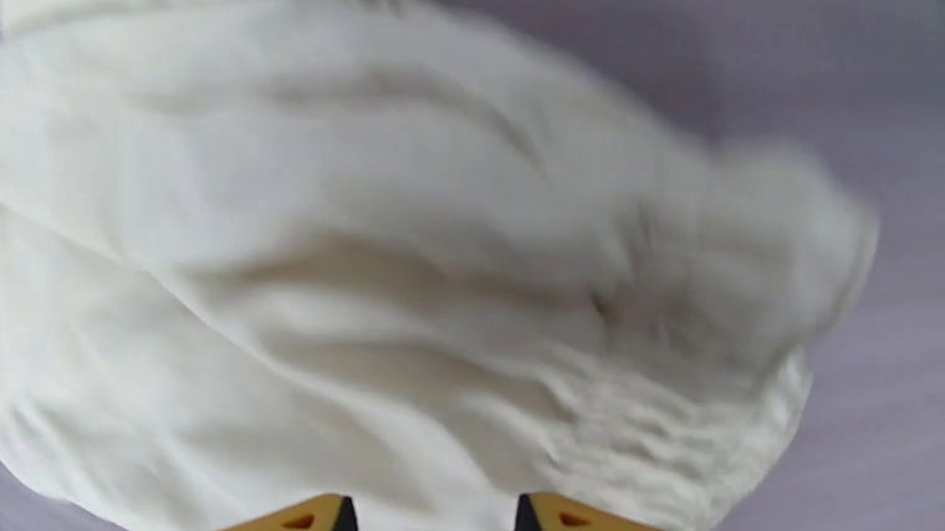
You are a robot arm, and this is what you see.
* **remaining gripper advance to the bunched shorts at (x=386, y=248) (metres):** 0.086
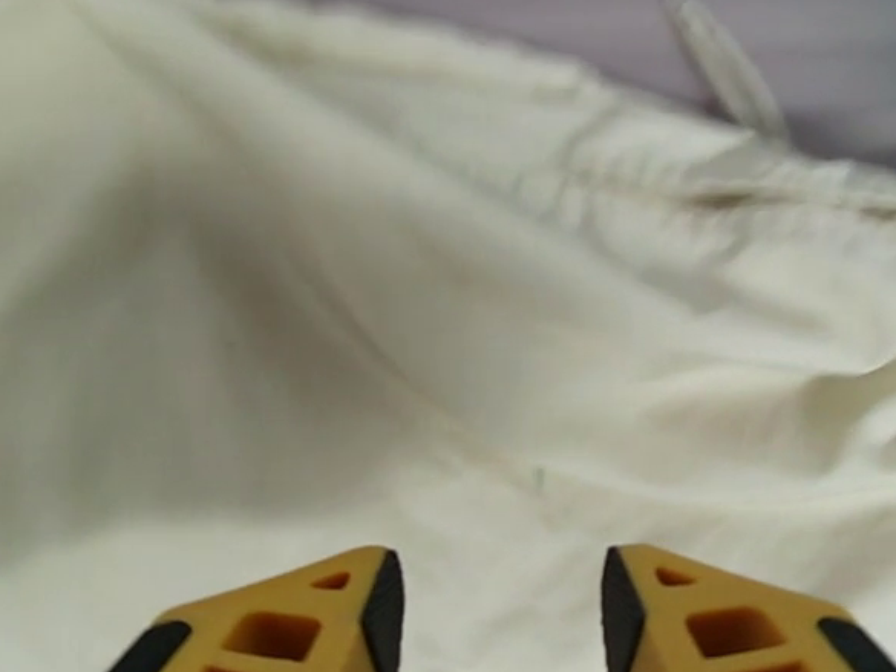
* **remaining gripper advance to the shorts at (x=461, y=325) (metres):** 0.091
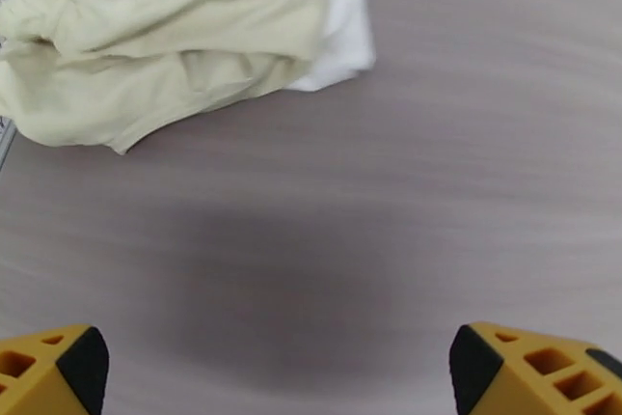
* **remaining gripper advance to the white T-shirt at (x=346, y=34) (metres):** 0.211
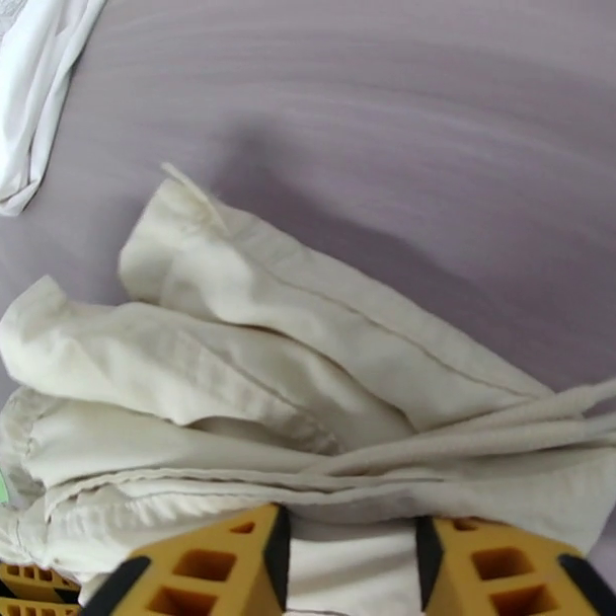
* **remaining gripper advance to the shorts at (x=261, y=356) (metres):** 0.024
